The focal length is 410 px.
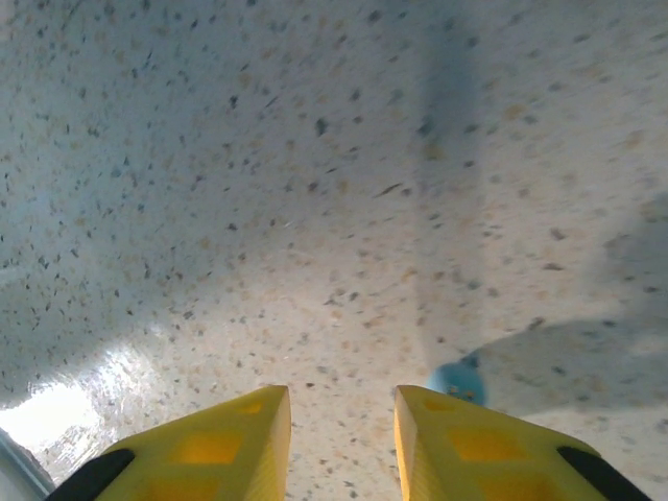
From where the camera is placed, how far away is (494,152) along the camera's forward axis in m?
0.095

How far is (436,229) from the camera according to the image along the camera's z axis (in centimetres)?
10.2

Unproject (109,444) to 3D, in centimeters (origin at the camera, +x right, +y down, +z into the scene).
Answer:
(-8.9, 7.5, 16.0)

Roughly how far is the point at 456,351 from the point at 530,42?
7.4 cm

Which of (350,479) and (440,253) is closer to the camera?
(440,253)

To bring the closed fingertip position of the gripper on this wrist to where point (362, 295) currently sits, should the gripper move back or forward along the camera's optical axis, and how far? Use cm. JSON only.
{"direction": "forward", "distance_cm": 1.9}

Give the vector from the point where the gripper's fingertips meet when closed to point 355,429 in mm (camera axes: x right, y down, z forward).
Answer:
(4, 17, 27)

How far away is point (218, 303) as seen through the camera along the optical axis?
0.129 m

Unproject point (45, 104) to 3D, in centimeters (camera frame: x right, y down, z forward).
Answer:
(-10.1, -5.2, 14.1)

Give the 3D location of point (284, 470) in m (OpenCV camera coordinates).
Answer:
(-0.011, 0.045, 0.085)

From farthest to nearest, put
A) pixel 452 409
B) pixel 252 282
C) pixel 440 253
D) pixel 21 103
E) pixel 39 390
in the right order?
pixel 39 390 > pixel 21 103 > pixel 252 282 > pixel 440 253 > pixel 452 409

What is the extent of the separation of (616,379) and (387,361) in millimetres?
54

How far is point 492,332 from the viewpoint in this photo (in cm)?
10.2

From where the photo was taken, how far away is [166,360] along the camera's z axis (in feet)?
0.463

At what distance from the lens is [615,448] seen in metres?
0.096

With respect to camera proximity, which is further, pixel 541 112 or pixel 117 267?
pixel 117 267

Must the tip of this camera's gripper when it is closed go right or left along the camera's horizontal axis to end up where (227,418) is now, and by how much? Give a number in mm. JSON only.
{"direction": "left", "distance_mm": 21}

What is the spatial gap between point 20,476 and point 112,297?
0.376ft

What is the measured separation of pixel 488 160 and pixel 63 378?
176 millimetres

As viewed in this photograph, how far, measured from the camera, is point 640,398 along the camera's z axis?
0.093 meters

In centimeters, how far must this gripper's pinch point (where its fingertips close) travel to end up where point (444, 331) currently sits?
3.3

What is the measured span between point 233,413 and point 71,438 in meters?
0.137

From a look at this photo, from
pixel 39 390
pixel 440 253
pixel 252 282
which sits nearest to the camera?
pixel 440 253

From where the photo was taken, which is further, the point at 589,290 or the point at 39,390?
the point at 39,390

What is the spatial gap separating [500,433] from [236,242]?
0.086 m

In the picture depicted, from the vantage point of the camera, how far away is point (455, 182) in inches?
3.88

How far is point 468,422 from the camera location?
71 millimetres
